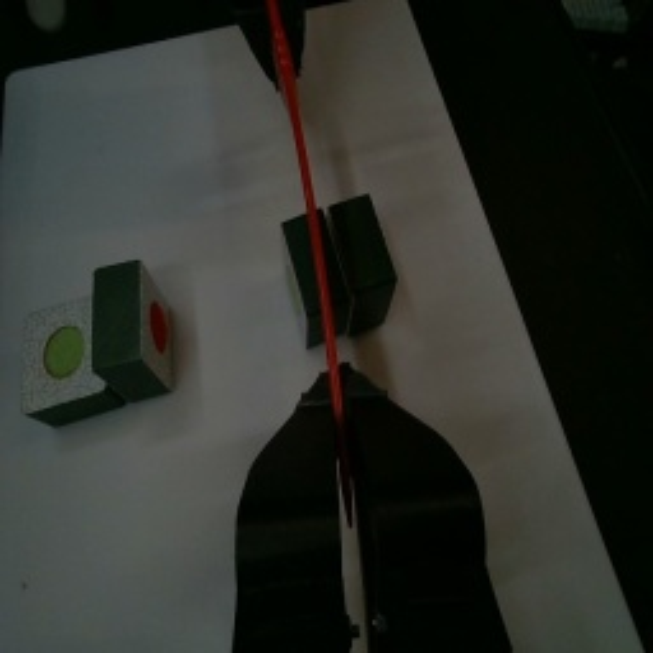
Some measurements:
- How far from the white cutting board at (508,309) is point (215,286) (cm)? Number only.
= 15.3
- Locate a dark sushi block and estimate the distance from the camera (cm).
= (337,264), 16.7 centimetres
